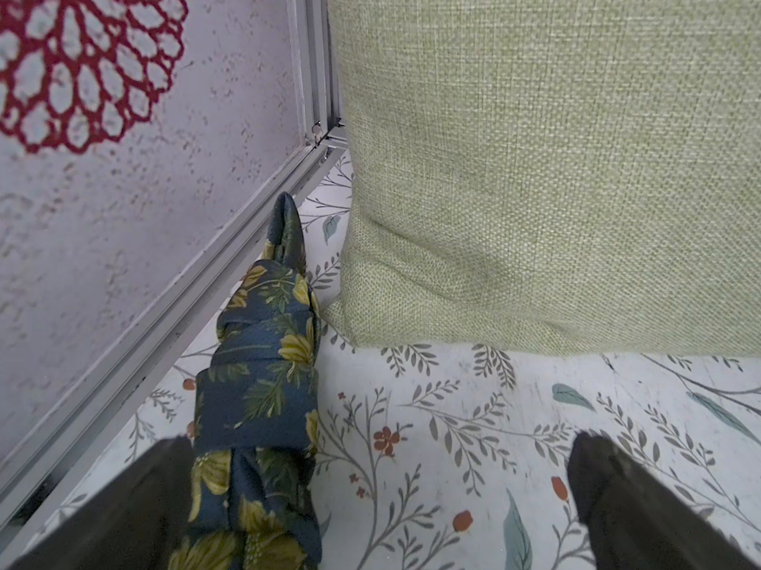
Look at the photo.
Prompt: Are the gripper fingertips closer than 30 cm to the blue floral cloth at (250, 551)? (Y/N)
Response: Y

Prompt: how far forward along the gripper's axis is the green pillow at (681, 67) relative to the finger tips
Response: approximately 7.2 cm

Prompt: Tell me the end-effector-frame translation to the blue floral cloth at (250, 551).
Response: left 5.7 cm; down 9.8 cm; forward 3.2 cm

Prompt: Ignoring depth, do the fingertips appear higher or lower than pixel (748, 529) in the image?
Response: higher

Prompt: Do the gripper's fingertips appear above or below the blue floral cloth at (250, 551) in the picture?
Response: above

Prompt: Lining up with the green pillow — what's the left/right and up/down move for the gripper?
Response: right 8.9 cm; up 7.0 cm

